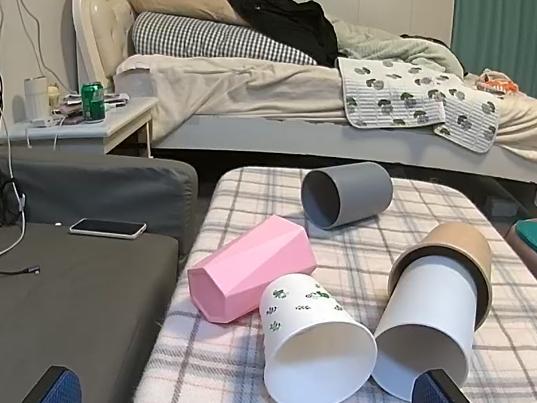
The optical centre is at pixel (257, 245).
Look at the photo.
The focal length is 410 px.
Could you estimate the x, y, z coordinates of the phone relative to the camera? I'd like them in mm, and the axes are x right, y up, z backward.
[-357, 61, -875]

